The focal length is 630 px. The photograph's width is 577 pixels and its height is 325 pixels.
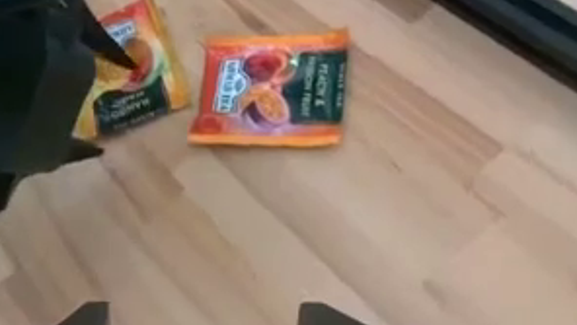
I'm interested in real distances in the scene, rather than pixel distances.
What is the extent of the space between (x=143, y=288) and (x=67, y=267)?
0.046m

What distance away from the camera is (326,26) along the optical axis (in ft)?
1.151

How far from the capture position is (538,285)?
0.277m

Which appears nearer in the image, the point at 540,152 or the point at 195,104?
the point at 540,152

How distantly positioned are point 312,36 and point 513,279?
0.504 feet

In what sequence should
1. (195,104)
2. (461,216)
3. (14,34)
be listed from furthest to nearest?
(195,104), (461,216), (14,34)

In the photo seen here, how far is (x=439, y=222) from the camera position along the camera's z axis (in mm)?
294

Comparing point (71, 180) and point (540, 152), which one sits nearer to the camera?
point (540, 152)

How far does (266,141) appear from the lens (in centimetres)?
32.1

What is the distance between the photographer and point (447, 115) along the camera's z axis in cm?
31.7

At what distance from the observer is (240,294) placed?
0.958 ft

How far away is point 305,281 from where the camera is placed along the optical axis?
291mm

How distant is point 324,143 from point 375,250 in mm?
58

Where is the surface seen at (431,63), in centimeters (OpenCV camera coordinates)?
(6.6, -4.7, 33.1)

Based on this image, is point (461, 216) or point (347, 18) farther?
point (347, 18)

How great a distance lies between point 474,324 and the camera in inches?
10.75

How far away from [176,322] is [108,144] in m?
0.109

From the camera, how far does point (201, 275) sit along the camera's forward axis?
0.299m

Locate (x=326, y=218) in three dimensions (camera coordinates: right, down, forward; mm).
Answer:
(16, 27, 303)

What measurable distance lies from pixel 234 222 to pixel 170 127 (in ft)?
0.223

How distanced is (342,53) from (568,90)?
10.0cm

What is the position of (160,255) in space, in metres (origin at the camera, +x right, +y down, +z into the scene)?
(-0.063, 0.046, 0.307)

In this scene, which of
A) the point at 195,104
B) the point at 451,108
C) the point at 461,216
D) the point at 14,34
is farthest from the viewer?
the point at 195,104
